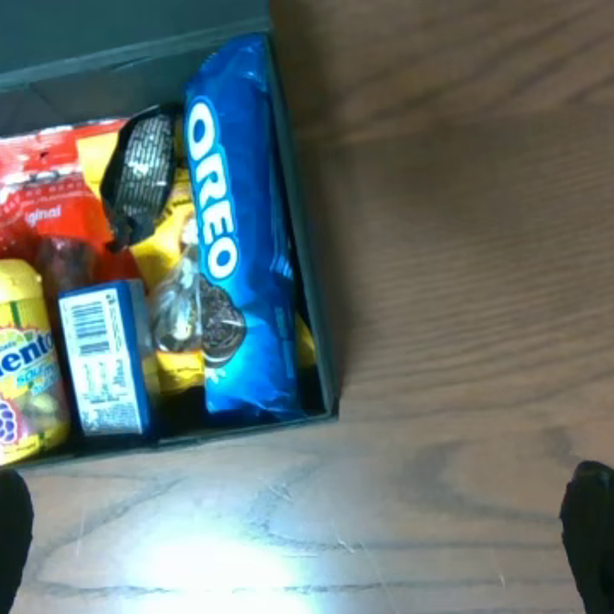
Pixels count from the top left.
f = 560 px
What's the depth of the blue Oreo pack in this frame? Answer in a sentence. Looking through the camera, the blue Oreo pack is about 23.7 cm away.
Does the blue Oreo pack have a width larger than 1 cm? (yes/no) yes
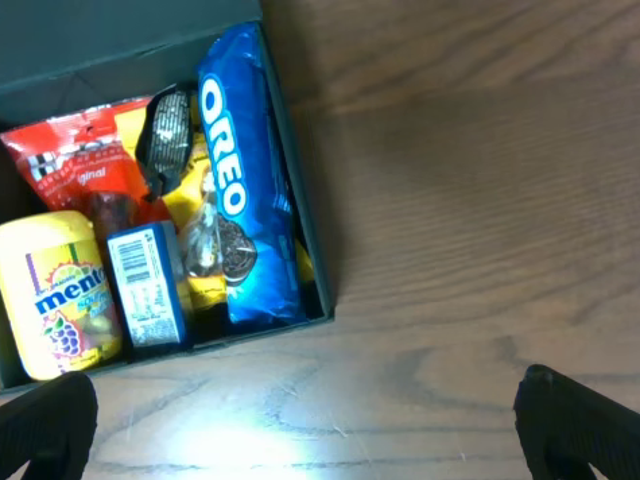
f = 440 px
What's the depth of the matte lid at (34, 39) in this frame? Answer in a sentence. Looking through the camera, the matte lid at (34, 39) is about 27.1 cm away.
